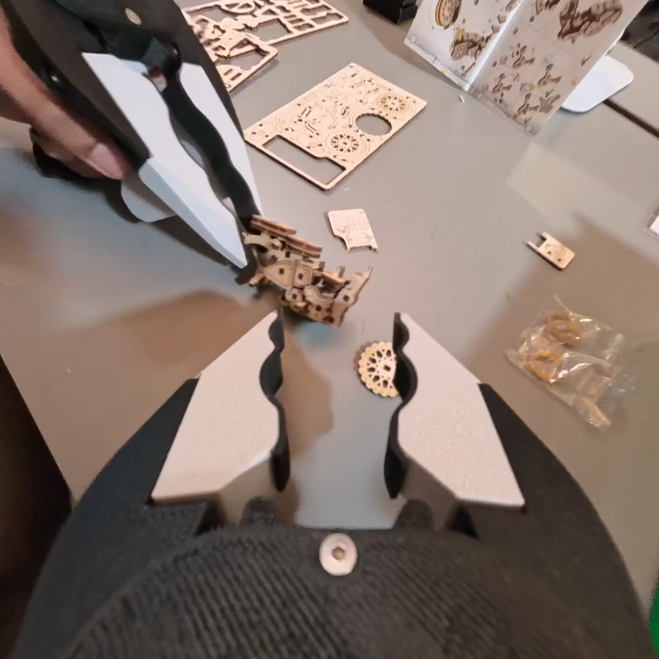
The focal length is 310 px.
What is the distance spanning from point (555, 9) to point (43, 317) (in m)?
0.447

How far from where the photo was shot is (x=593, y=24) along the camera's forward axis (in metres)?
0.253

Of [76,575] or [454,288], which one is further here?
[454,288]

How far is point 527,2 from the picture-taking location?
0.277 metres

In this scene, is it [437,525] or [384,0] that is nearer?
[437,525]

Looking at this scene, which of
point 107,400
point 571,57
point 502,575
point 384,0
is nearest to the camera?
point 502,575

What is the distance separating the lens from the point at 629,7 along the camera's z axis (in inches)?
9.35

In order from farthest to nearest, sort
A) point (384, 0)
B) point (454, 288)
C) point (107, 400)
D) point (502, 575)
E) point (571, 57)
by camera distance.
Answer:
point (384, 0) > point (571, 57) > point (454, 288) > point (107, 400) > point (502, 575)

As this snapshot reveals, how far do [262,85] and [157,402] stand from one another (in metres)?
0.295

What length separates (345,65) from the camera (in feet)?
1.071

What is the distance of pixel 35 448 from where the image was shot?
0.517 ft

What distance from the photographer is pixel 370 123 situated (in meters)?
0.288

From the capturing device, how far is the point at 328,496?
14.9 cm

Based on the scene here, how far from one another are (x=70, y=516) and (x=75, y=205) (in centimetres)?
22.6

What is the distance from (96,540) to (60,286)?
184 millimetres

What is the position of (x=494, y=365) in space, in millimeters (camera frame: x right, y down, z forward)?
(105, 24, 190)

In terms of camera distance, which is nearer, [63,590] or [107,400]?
[63,590]

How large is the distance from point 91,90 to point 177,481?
15.6 centimetres

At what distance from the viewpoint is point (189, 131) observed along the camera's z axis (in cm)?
18.0

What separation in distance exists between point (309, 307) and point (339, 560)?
5.10 inches

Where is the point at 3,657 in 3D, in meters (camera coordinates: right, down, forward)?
(-0.129, 0.131, 0.123)

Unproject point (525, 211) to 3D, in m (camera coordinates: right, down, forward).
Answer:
(0.166, -0.097, 0.256)

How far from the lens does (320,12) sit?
0.365 m
